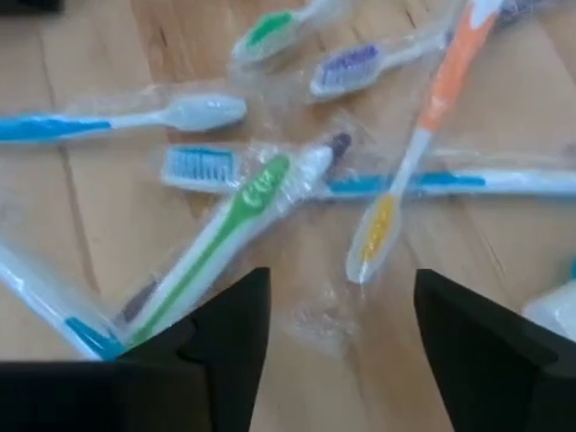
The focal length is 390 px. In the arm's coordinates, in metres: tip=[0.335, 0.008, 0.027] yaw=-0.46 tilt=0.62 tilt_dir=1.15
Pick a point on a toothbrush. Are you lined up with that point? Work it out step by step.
Toothbrush: pixel (59, 304)
Going straight down, the gripper lands at: (335, 293)
Gap right in the image ~ -0.085 m
Gap up in the image ~ -0.006 m
Image right, in the arm's axes = (cos(yaw), sin(yaw)) = (cos(-0.46), sin(-0.46)) = (0.896, -0.444)
Image up, in the arm's axes = (-sin(yaw), cos(yaw)) = (0.444, 0.896)
Move = gap right * image right + gap up * image up = -0.085 * (0.896, -0.444) + (-0.006) * (0.444, 0.896) = (-0.079, 0.032) m
Goal = tip + move = (0.335, 0.008) + (-0.079, 0.032) = (0.256, 0.040) m
Length of the move = sqrt((-0.079)**2 + 0.032**2) = 0.085 m
Lined up (within 0.02 m)? 0.085 >= 0.02, so no
